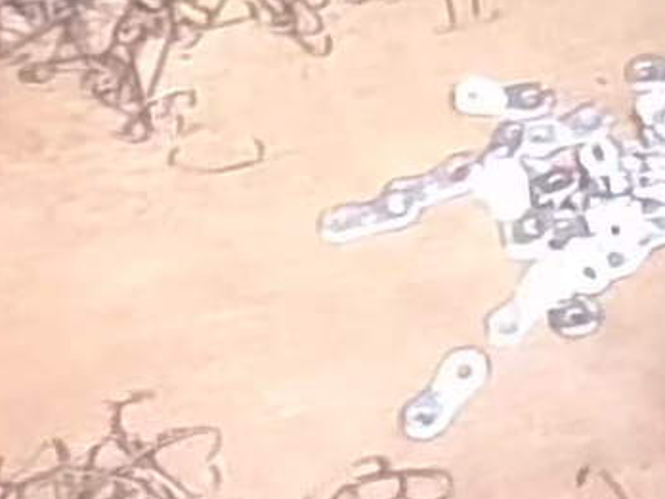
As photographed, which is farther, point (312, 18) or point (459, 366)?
point (312, 18)

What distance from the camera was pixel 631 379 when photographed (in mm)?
483

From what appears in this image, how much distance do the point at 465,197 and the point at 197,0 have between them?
147mm

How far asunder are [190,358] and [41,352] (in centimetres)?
5.5

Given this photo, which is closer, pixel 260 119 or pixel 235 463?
pixel 235 463

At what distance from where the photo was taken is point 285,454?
0.479 metres

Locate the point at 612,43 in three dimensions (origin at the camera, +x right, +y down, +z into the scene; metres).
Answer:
(0.114, -0.084, 0.547)

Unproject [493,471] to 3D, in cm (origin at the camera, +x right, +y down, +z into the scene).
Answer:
(5.6, 7.7, 46.8)

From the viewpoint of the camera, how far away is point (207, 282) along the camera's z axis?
51.1 cm

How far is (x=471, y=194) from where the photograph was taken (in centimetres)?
51.5

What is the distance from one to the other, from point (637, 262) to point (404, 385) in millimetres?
98

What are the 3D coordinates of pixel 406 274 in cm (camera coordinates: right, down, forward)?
(2.8, 0.9, 50.5)

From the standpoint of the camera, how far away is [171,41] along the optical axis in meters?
0.559

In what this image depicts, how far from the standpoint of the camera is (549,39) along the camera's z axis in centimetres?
55.0

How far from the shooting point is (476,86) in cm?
53.8

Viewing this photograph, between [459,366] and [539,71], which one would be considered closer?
[459,366]

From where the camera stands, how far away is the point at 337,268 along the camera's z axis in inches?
20.05

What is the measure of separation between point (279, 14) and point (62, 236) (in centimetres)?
13.1

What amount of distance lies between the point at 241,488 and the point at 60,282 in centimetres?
10.8

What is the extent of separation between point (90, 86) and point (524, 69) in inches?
6.97

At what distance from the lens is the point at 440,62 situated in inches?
21.53
